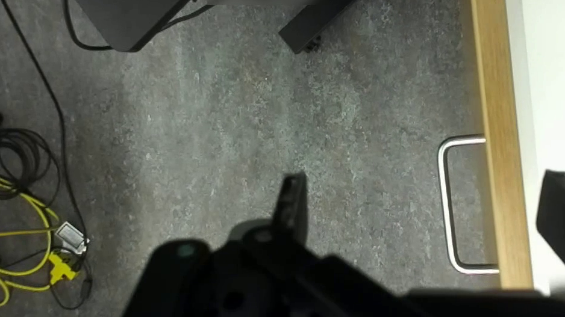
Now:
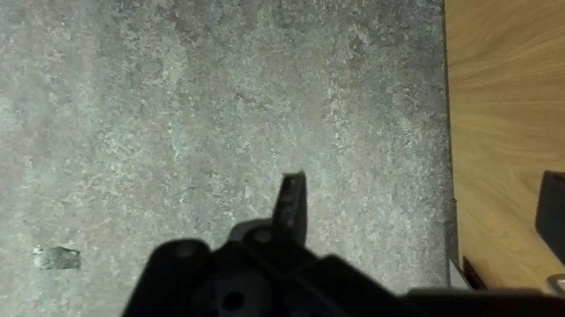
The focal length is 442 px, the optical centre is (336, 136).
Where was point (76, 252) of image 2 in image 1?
hidden
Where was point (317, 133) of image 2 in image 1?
[469, 159]
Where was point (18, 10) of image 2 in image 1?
[234, 70]
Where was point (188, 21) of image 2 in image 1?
[360, 72]
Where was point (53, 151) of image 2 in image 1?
[261, 175]
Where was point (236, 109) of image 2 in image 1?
[401, 140]
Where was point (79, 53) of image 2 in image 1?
[279, 101]
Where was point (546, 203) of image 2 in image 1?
on the gripper
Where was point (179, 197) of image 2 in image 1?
[357, 210]
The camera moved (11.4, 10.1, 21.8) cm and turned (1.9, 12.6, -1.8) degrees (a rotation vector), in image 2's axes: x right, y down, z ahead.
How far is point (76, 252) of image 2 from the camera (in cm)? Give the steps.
In image 1: hidden, so can't triangulate
Depth by eye ≈ 91.5 cm
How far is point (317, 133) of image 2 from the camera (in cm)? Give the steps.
In image 1: (469, 159)
Lens distortion: small
Without the rotation = (469, 159) rotated by (-1.9, -12.6, 1.8) degrees = (367, 175)
Disparity in x = 367 - 317 = 50 px
Pixels from centre = 367 - 336 = 31 px
Depth = (focal length * move right - pixels from centre * move ahead) / disparity = (442 * 11.4 - 31 * 21.8) / 50 = (5038.8 - 675.8) / 50 = 4363 / 50 = 87.3 cm
